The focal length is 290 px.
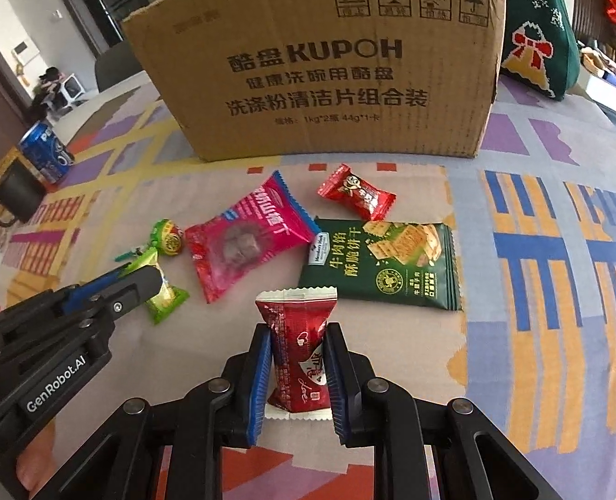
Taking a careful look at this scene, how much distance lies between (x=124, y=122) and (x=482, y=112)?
49.1 cm

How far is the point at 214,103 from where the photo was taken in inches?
6.85

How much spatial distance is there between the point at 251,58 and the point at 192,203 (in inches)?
4.78

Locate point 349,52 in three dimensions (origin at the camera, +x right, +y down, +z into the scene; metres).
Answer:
(0.024, -0.110, 0.130)

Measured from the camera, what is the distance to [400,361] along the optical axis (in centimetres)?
12.8

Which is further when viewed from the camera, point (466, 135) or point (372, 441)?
point (466, 135)

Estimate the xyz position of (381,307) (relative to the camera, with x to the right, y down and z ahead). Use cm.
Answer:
(3.9, 3.0, 14.4)

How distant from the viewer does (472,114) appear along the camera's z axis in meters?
0.146

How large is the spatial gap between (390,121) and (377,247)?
88 mm

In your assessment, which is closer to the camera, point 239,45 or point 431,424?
point 431,424

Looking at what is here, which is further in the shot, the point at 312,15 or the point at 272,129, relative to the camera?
the point at 272,129

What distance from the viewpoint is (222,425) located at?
6.3cm

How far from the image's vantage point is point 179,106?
17.7 cm

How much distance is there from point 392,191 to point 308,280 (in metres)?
0.083

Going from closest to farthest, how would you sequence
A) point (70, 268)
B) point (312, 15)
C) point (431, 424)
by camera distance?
point (431, 424)
point (312, 15)
point (70, 268)

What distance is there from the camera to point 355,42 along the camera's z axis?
0.405ft

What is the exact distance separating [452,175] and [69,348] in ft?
0.766

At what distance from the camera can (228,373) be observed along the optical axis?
0.084 m

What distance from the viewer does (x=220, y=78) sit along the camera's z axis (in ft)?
0.505

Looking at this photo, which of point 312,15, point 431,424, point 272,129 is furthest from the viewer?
point 272,129

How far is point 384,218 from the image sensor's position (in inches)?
6.73

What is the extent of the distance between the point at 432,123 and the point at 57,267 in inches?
14.74

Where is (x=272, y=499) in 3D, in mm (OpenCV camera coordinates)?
(-16, 124, 101)
